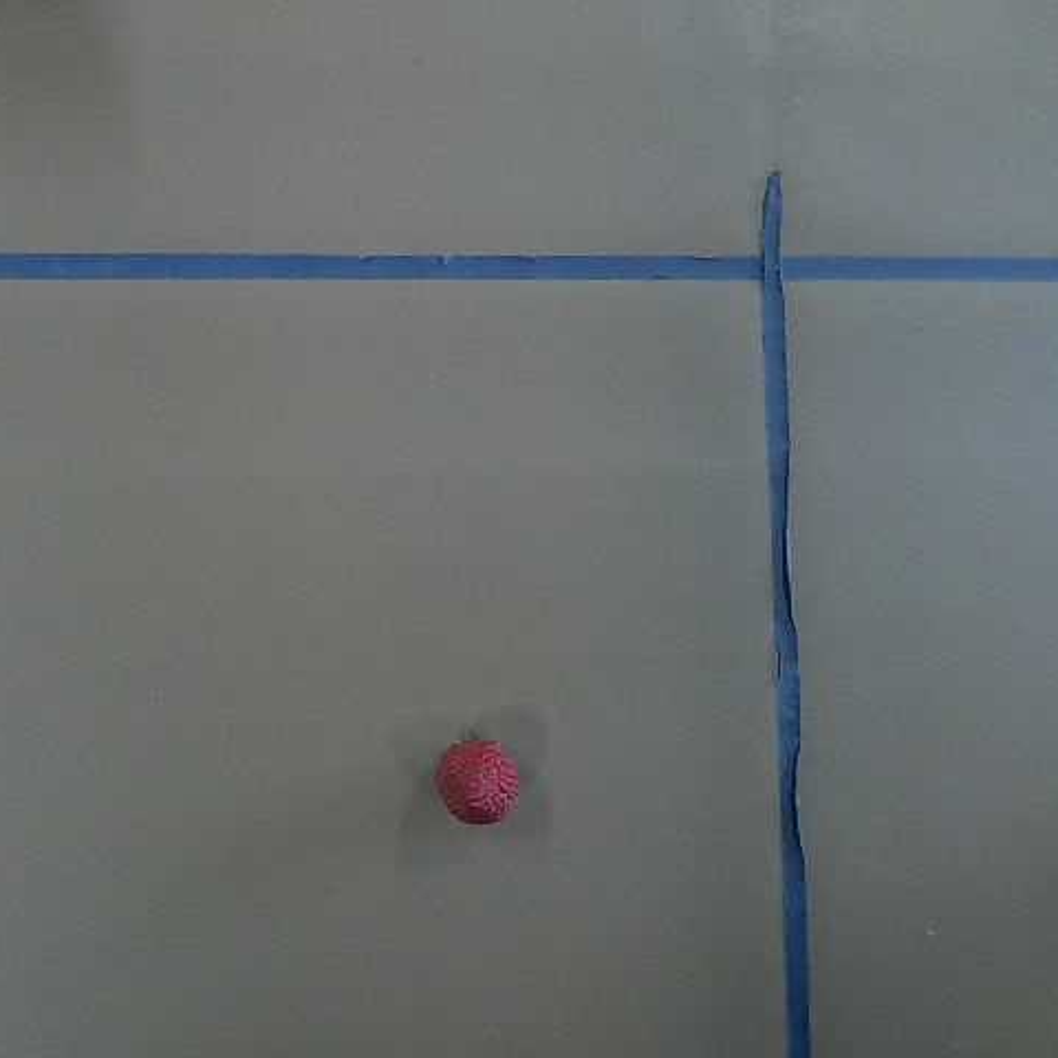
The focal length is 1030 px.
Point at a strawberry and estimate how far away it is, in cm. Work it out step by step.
Pixel: (479, 776)
Edge pixels: (478, 739), (478, 823)
Size in the image = 823 - 739 = 84 px
Real size ≈ 3.0 cm
Distance = focal length * real size / size in the image = 1030 * 3.0 / 84 = 36.8 cm
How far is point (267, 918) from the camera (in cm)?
38.6
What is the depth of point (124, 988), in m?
0.38
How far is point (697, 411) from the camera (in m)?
0.41
